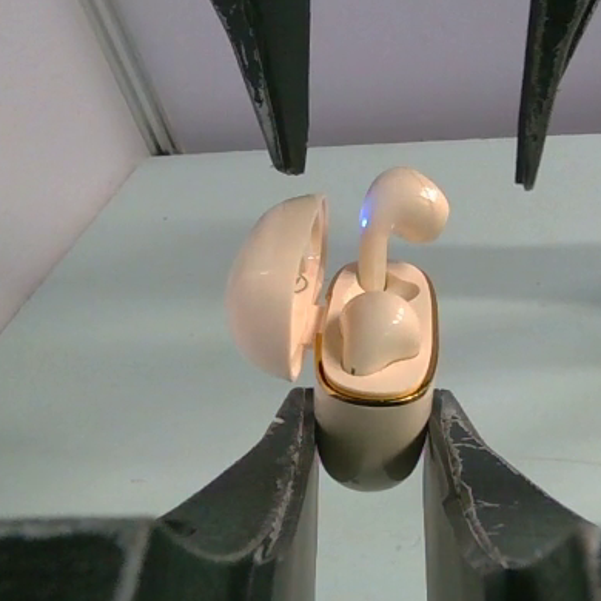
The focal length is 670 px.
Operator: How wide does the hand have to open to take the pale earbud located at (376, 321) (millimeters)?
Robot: Just about 14 millimeters.
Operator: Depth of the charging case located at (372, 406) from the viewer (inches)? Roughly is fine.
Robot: Estimated at 5 inches.
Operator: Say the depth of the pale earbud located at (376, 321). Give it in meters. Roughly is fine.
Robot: 0.12 meters.
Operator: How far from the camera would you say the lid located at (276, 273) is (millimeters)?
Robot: Estimated at 114 millimeters.
